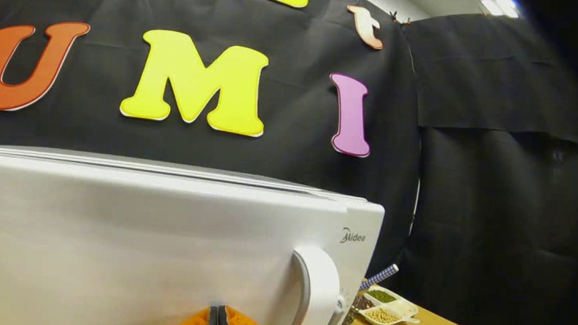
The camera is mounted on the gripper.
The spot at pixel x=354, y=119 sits 76.9 centimetres from the camera.
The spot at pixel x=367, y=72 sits 84.1 centimetres from the camera.
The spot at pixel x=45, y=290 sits 7.4 centimetres from the camera.
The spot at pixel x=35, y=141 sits 32.4 centimetres from the camera.
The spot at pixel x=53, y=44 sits 34.4 centimetres from the camera.
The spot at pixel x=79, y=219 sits 9.0 centimetres from the camera.
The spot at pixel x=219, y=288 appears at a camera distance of 12.6 centimetres.
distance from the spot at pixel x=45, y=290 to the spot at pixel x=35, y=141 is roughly 47.4 centimetres
